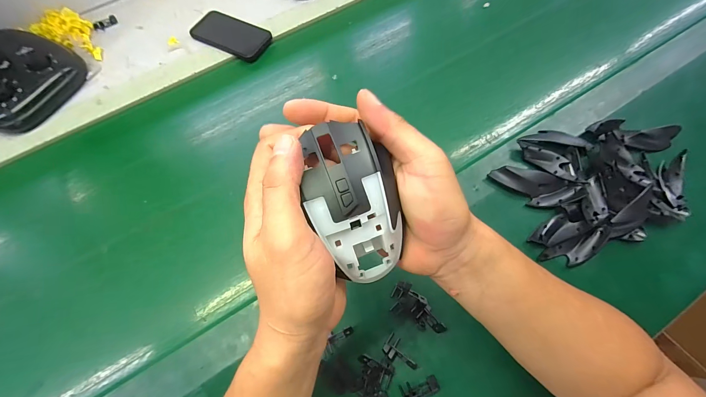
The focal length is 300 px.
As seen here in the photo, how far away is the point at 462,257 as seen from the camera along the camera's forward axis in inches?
8.79

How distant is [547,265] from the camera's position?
0.39m

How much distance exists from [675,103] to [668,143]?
9.6 centimetres

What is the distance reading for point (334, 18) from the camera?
562mm

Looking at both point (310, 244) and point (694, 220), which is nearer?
point (310, 244)

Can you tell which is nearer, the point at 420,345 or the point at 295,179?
the point at 295,179

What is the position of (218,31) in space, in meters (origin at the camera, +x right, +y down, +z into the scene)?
(-0.246, -0.304, 0.547)

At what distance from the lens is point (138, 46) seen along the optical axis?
0.54m

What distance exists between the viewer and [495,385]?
366mm

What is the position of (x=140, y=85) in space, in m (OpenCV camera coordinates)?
(-0.364, -0.193, 0.513)

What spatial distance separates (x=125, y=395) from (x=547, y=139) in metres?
0.64

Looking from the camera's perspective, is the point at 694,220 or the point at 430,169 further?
the point at 694,220

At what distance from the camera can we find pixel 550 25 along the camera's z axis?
22.07 inches

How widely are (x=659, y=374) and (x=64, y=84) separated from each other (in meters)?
0.85

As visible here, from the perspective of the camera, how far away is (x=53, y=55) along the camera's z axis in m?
0.48

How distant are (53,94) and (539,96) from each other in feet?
2.62

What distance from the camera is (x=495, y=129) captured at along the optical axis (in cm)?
46.6

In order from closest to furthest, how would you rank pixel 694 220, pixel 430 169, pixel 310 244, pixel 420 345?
pixel 310 244
pixel 430 169
pixel 420 345
pixel 694 220

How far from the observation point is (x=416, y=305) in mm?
370

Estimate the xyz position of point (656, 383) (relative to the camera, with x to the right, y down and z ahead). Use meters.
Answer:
(0.259, 0.158, 0.256)

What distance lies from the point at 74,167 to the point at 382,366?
0.58 m

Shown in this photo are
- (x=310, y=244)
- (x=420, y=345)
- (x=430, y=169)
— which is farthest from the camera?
(x=420, y=345)

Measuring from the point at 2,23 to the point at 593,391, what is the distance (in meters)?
1.00
